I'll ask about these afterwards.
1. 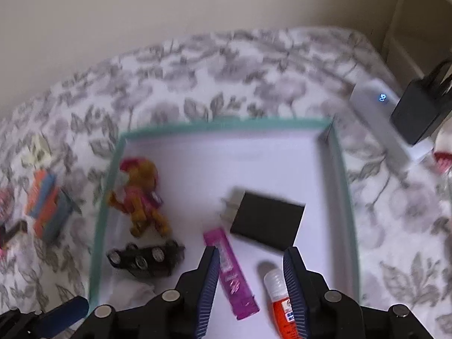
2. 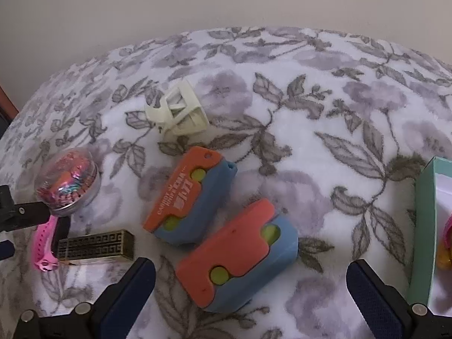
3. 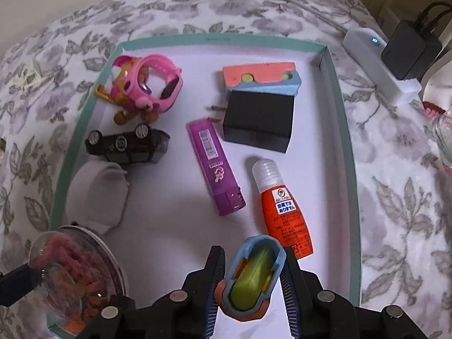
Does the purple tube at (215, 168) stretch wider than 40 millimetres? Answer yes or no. No
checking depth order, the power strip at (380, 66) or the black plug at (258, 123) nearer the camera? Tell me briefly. The black plug, I think.
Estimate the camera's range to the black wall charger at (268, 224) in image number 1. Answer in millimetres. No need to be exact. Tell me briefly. Its depth is about 176 millimetres.
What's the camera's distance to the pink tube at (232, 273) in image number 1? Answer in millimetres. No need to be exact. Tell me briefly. Maybe 178 millimetres.
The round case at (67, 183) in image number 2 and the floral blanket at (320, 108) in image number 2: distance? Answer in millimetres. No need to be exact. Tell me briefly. Just about 229 millimetres.
